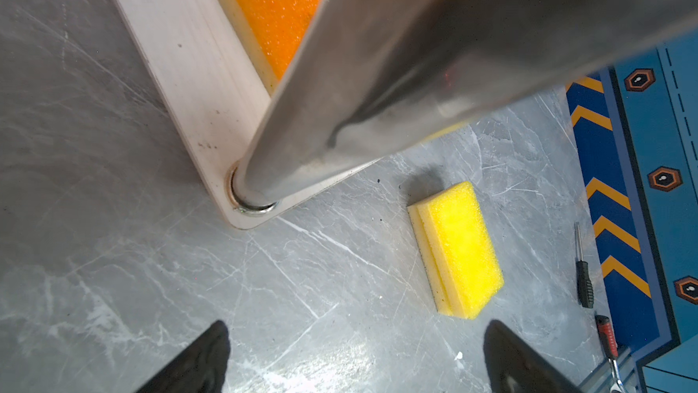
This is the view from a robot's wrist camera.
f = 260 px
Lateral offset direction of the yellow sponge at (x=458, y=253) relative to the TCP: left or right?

right

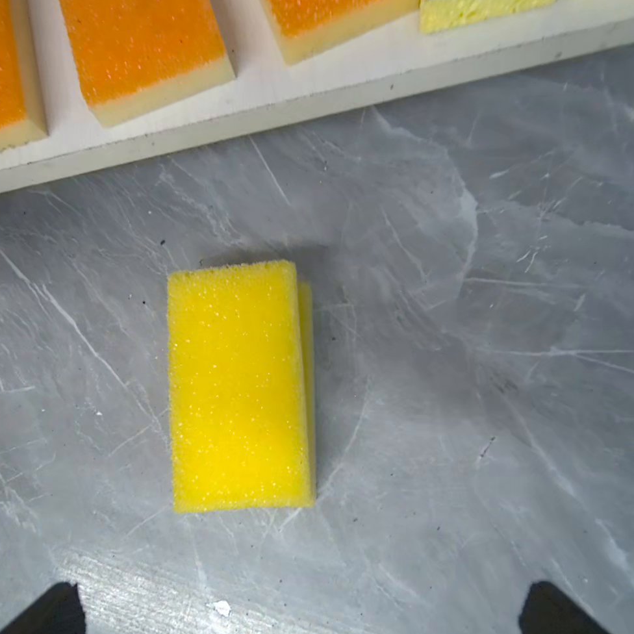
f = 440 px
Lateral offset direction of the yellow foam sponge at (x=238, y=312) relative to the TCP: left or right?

left

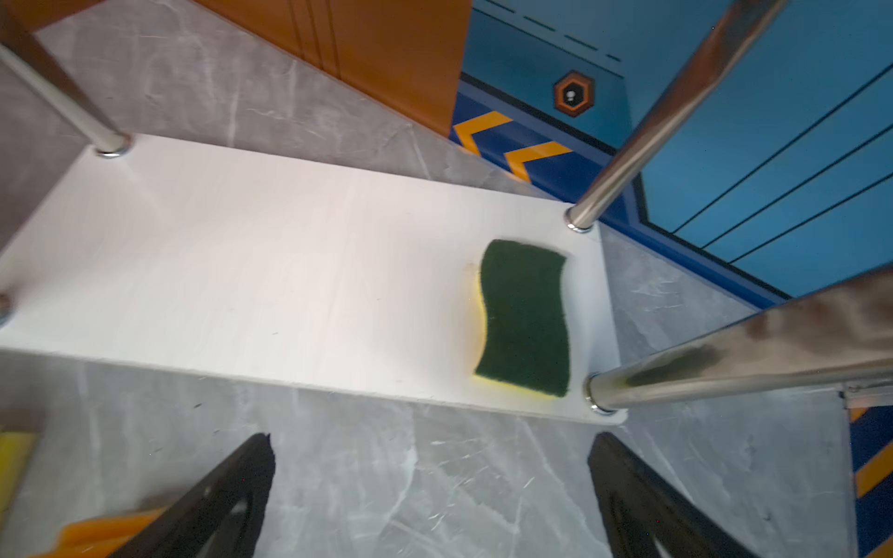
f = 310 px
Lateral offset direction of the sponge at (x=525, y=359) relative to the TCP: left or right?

right

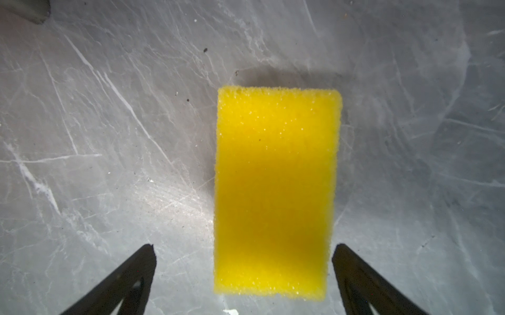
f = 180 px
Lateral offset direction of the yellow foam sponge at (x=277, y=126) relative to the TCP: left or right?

right

